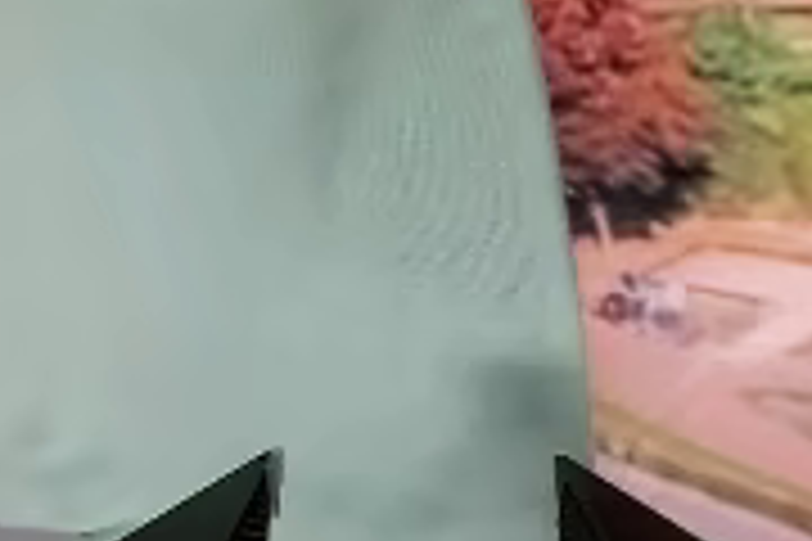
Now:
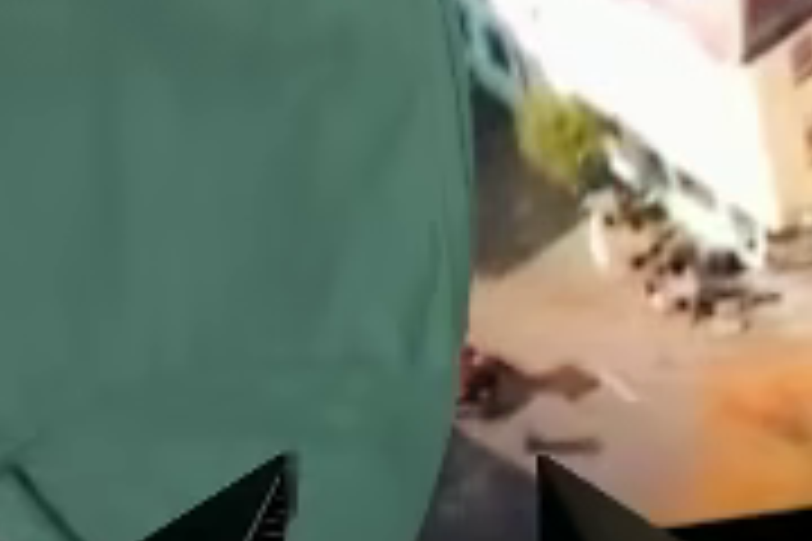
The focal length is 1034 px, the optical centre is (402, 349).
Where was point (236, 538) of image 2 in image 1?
on the gripper
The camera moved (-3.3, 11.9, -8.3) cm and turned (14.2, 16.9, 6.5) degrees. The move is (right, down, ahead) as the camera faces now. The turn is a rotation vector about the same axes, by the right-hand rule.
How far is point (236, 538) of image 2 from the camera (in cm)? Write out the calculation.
Same point in image 1: it moves with the camera, so can't triangulate
Estimated depth ≈ 13.0 cm
